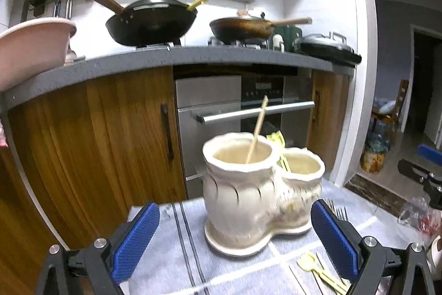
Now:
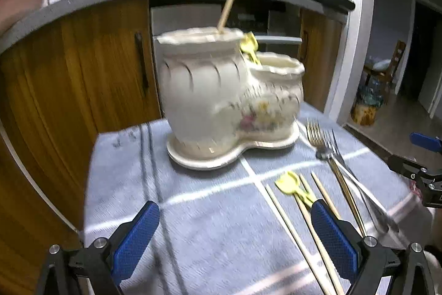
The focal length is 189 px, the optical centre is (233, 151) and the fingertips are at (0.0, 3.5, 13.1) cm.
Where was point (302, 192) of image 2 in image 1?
[319, 269]
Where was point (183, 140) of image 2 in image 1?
[222, 232]
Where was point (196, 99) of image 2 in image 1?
[240, 212]
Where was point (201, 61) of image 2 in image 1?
[246, 183]
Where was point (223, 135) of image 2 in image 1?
[257, 230]
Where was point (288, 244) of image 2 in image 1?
out of view
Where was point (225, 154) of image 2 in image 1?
[256, 242]
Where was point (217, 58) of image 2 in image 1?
[259, 179]
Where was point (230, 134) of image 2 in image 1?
[263, 228]
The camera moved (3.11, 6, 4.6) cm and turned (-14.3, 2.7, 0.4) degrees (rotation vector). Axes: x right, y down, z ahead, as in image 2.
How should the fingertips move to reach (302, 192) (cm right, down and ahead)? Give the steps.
Same point in image 1: (319, 269)
Lens distortion: too large to triangulate
Estimated depth ~ 19.7 cm
Right of the camera ~ 7.7 cm
Down from the camera ~ 4.7 cm
Offset = (right, down, depth) - fingertips = (7.7, 4.7, 19.7) - (0.0, 3.5, 13.1) = (7.7, 1.2, 6.6) cm
Would closing now pinch that exact spot? no
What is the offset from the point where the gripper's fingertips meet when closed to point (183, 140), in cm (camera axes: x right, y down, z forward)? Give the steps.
Same point in image 1: (222, 232)
Lens distortion: too large to triangulate
Estimated depth ~ 20.2 cm
Right of the camera ~ -5.5 cm
Down from the camera ~ -1.2 cm
Offset = (right, down, depth) - fingertips = (-5.5, -1.2, 20.2) - (0.0, 3.5, 13.1) = (-5.5, -4.7, 7.1) cm
Would closing now pinch that exact spot? no
